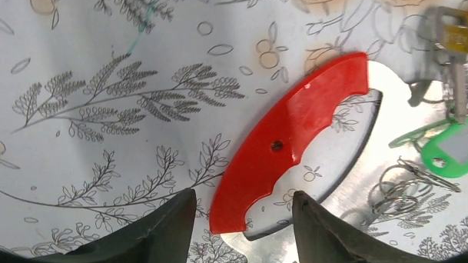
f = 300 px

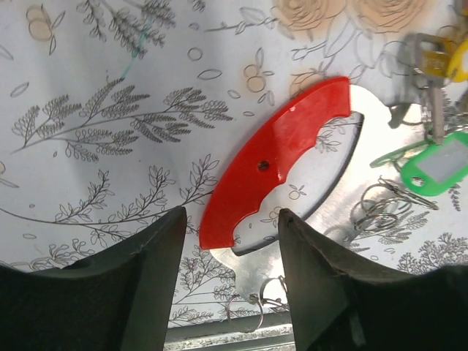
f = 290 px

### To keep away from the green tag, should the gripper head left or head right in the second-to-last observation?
Left

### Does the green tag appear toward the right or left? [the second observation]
Right

